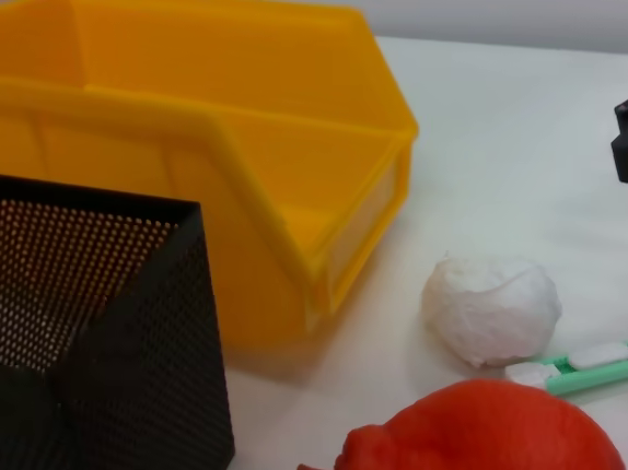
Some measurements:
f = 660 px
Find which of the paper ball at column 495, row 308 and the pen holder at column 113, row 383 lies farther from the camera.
the paper ball
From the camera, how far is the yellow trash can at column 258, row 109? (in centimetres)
36.8 centimetres
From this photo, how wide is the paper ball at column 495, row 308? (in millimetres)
57 millimetres
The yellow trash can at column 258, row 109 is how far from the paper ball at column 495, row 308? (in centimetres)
17.6 centimetres
